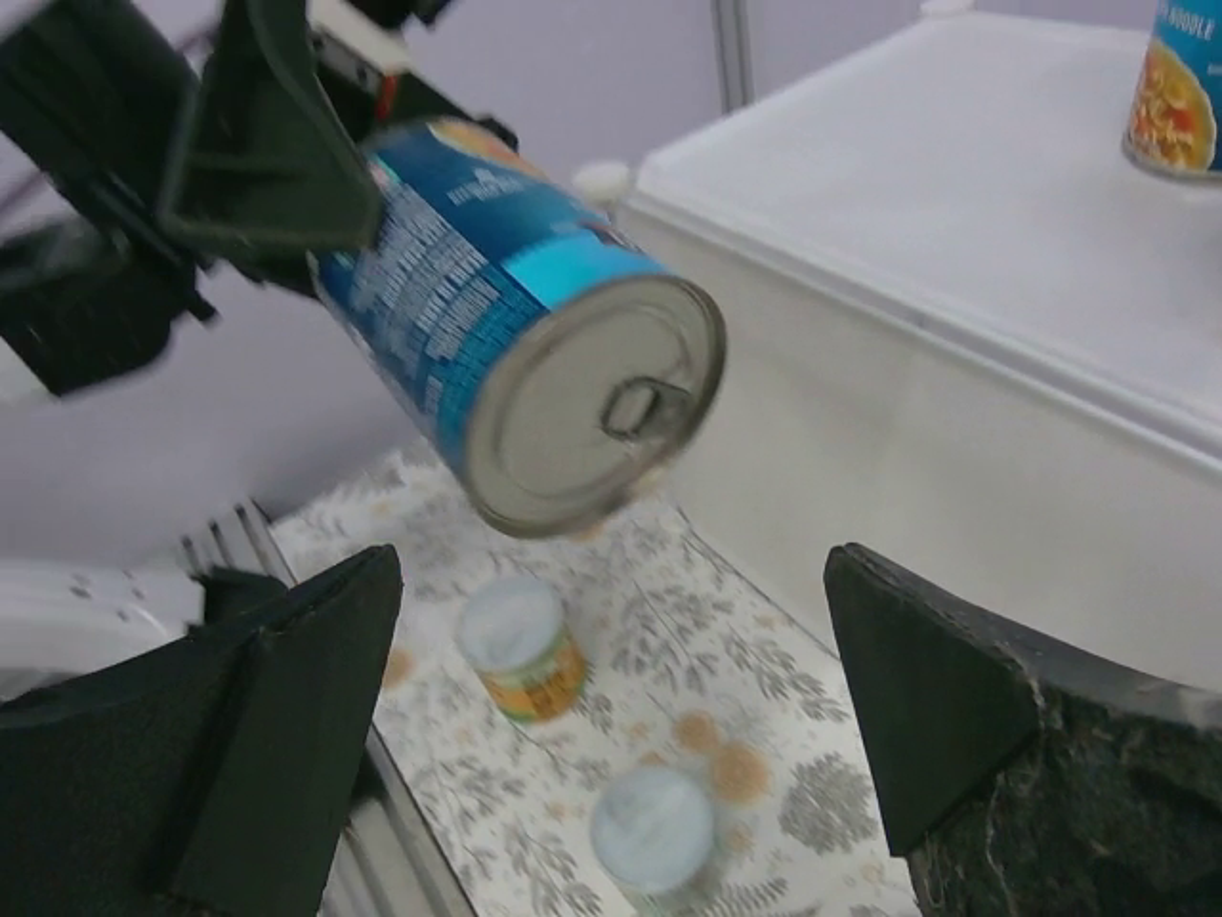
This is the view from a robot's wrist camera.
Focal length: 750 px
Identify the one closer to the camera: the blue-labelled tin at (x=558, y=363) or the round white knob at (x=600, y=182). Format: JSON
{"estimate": "blue-labelled tin"}
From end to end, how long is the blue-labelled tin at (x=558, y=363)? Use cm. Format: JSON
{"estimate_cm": 10.3}
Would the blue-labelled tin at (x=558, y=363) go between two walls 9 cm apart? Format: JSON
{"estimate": true}
